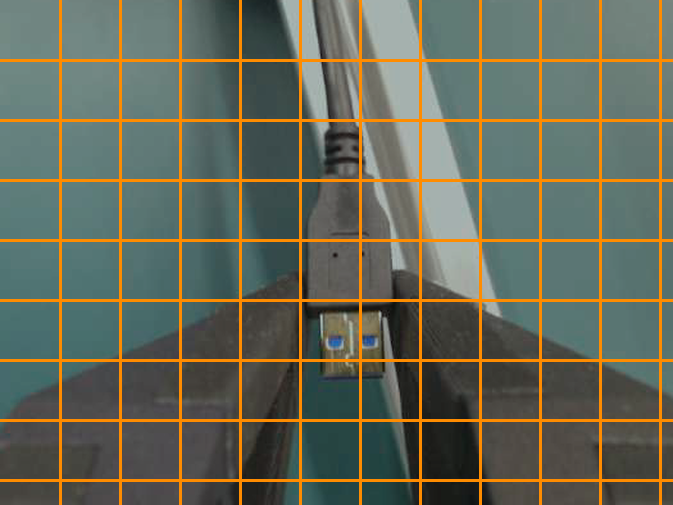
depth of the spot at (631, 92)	22 cm
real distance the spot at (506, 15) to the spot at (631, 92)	4 cm
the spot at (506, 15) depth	23 cm
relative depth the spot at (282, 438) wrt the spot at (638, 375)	-7 cm
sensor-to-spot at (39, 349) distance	21 cm
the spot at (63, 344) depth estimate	21 cm
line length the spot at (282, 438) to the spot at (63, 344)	10 cm
